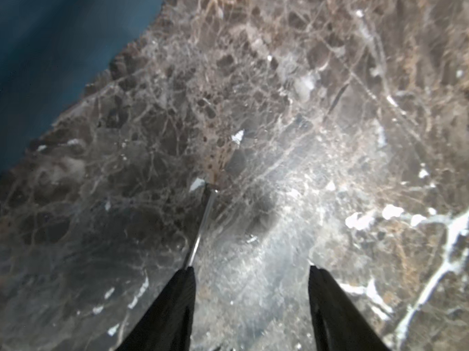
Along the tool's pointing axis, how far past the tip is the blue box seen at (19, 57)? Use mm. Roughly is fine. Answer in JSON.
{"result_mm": 29}

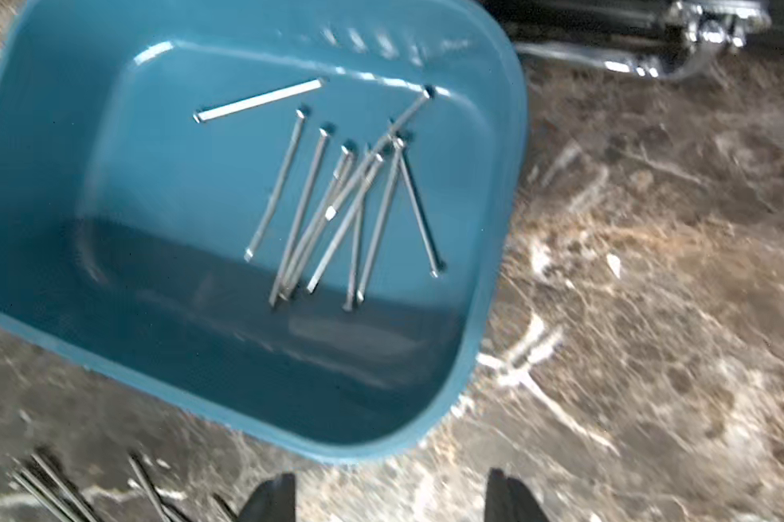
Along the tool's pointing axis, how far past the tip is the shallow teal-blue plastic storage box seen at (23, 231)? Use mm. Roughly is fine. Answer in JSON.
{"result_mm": 167}

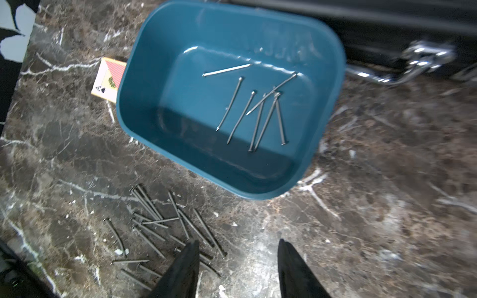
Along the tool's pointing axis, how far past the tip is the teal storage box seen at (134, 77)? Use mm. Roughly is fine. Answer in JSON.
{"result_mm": 184}

